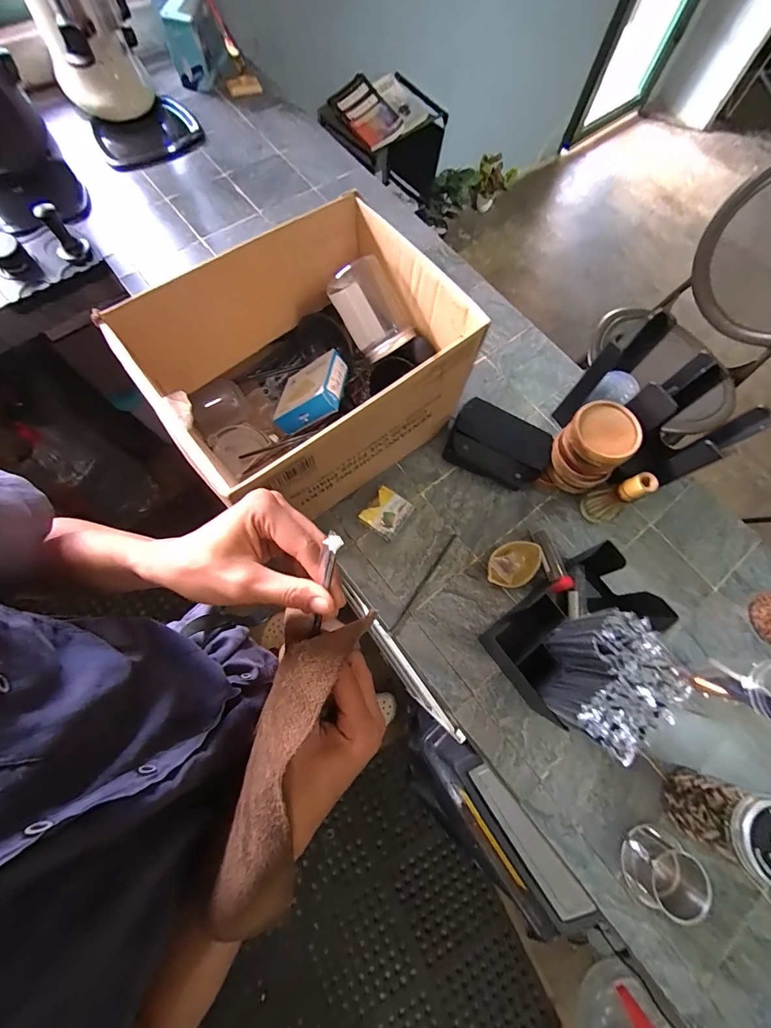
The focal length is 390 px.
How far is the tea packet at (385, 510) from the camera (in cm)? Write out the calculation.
Endpoints: (398, 494), (372, 530)
Actual size ≈ 7.5 cm
Size in the image = √((398 − 372)² + (530 − 494)²) = 44 px
Depth = focal length × actual size / size in the image = 390 × 7.5 / 44 = 66.5 cm
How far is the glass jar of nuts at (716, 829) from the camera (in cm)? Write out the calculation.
Endpoints: (664, 777), (770, 852)
Actual size ≈ 17.0 cm
Size in the image = √((770 − 664)² + (852 − 777)²) = 130 px
Depth = focal length × actual size / size in the image = 390 × 17.0 / 130 = 51.0 cm
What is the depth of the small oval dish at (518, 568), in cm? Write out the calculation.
Endpoints: (487, 564), (542, 564)
Actual size ≈ 9.2 cm
Size in the image = 542 − 487 = 55 px
Depth = focal length × actual size / size in the image = 390 × 9.2 / 55 = 65.2 cm
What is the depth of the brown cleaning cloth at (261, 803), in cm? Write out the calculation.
Endpoints: (326, 629), (234, 942)
Actual size ≈ 23.5 cm
Size in the image = √((326 − 234)² + (942 − 629)²) = 326 px
Depth = focal length × actual size / size in the image = 390 × 23.5 / 326 = 28.1 cm
